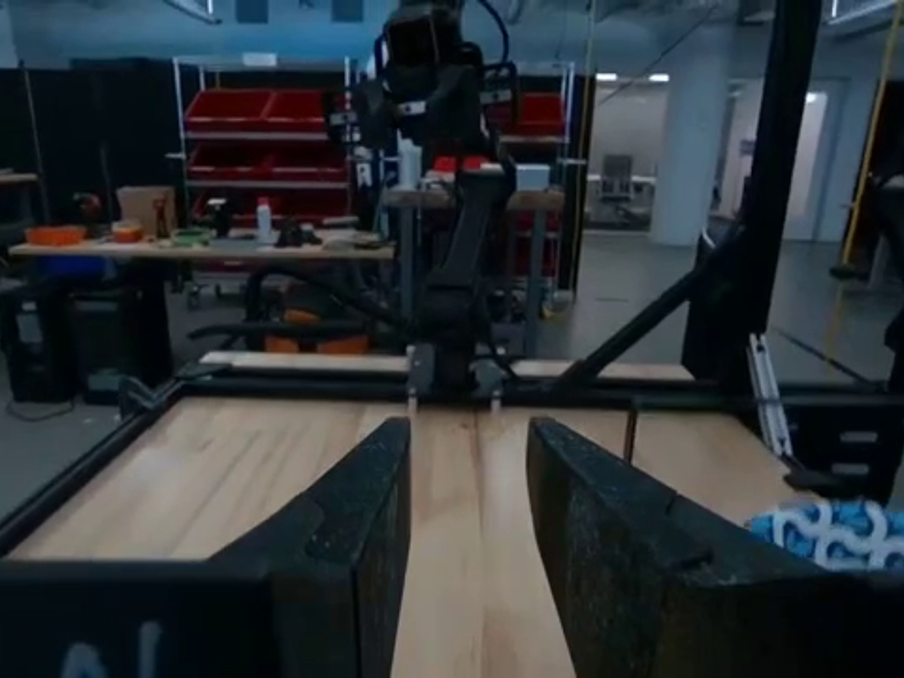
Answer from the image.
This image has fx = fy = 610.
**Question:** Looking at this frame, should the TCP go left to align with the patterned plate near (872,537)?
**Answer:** No

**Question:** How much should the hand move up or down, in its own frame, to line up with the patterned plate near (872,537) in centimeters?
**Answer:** Down by 16.1 cm

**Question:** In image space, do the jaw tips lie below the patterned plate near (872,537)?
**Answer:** No

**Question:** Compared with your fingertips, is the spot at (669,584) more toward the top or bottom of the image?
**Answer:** Bottom

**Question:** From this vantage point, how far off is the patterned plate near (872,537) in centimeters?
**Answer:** 33.7 cm

